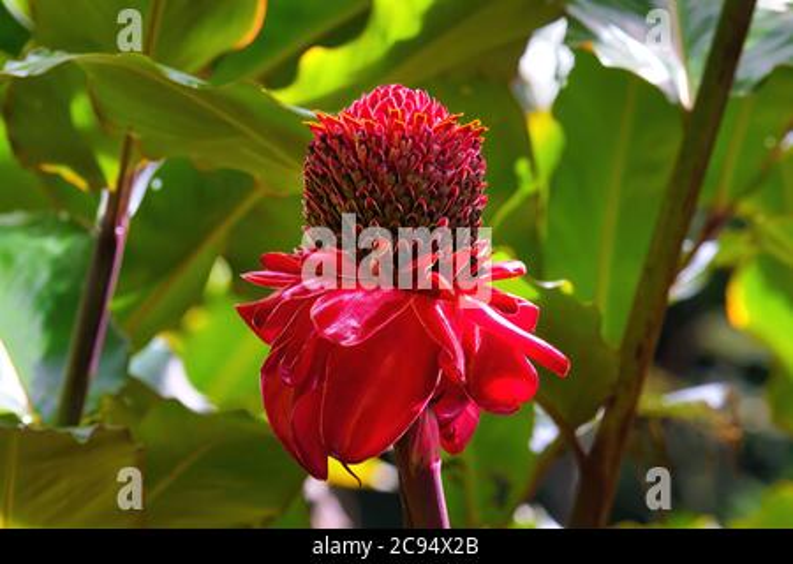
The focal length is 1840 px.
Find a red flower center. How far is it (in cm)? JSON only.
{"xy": [395, 164], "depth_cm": 68.4}
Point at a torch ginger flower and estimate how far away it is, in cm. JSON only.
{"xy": [390, 332], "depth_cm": 63.7}
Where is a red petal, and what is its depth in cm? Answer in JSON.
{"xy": [377, 390], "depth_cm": 62.6}
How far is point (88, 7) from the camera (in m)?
0.816
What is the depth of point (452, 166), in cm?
68.9
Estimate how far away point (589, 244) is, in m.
0.953
